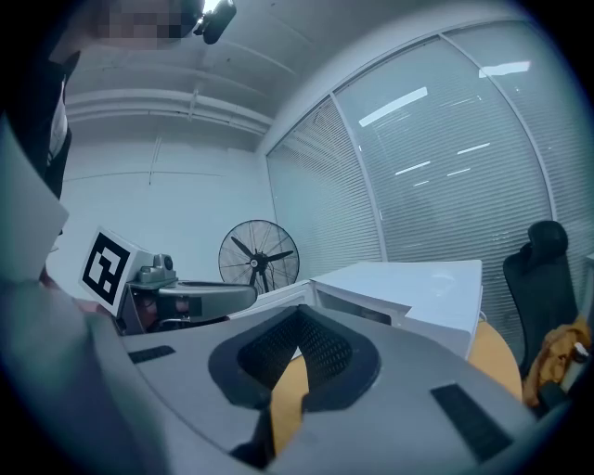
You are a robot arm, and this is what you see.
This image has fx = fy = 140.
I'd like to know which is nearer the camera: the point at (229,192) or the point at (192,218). The point at (192,218)
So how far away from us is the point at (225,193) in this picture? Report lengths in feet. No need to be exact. 5 ft
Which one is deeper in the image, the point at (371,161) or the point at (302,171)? The point at (302,171)
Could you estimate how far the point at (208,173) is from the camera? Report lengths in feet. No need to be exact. 5 ft
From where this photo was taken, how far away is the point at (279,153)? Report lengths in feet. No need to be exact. 5 ft
